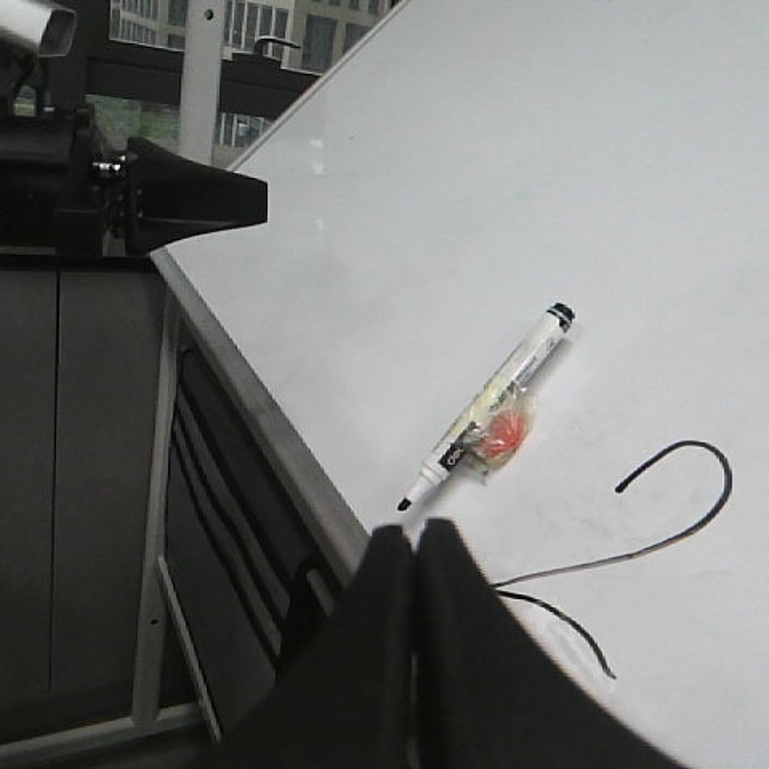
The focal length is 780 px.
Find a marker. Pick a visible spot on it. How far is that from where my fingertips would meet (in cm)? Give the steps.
Where the fingertips would meet: at (422, 581), depth ≈ 11.7 cm
Marker: at (545, 335), depth ≈ 41.6 cm
Ahead = object depth - fingertip depth = 41.6 - 11.7 = 29.9 cm
Right of the fingertips ≈ 6.7 cm
Down from the fingertips ≈ -4.9 cm
Straight-line distance = sqrt(ahead^2 + right^2 + down^2) = sqrt(29.9^2 + 6.7^2 + (-4.9)^2) = 31.0 cm
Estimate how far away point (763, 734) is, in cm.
27.3
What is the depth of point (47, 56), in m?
0.355
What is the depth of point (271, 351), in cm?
59.4
